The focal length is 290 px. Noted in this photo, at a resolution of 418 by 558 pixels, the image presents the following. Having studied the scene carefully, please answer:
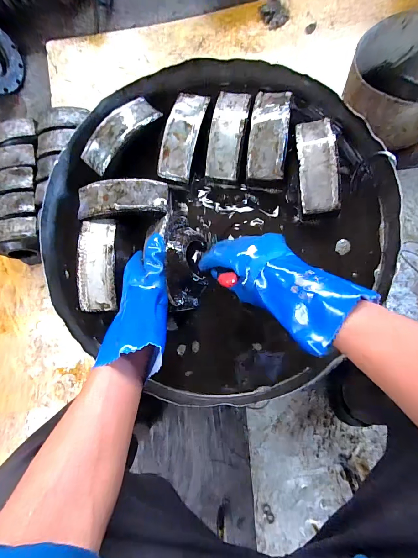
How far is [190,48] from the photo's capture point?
3.253 ft

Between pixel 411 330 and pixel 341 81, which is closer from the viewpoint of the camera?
pixel 411 330

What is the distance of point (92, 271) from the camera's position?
46.9 centimetres

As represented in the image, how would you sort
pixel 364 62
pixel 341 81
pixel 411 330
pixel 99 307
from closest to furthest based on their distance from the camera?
pixel 411 330 < pixel 99 307 < pixel 364 62 < pixel 341 81

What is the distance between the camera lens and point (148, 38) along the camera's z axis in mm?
1011

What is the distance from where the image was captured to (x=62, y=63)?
100.9 centimetres

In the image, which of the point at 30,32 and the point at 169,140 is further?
the point at 30,32

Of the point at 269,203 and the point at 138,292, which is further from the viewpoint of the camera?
the point at 269,203

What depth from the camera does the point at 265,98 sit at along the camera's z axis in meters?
0.49

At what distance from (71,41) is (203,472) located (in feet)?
4.70

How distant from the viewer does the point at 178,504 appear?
0.43 meters

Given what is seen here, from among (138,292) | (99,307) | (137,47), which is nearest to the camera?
(138,292)

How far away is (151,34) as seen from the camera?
1.01m

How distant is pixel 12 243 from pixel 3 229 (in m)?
0.04

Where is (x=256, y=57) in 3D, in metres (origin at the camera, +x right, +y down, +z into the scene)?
(0.157, -0.739, 0.976)

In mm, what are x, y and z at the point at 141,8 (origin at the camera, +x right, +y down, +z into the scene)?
(-245, -976, 1057)

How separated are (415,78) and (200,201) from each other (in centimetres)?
82.1

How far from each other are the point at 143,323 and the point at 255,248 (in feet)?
0.57

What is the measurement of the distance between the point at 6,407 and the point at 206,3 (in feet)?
4.73

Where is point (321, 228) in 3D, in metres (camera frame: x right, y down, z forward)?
(0.189, -0.084, 0.494)

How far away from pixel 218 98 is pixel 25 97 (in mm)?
909

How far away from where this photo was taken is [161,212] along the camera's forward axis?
0.50 metres

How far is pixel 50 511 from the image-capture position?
10.03 inches
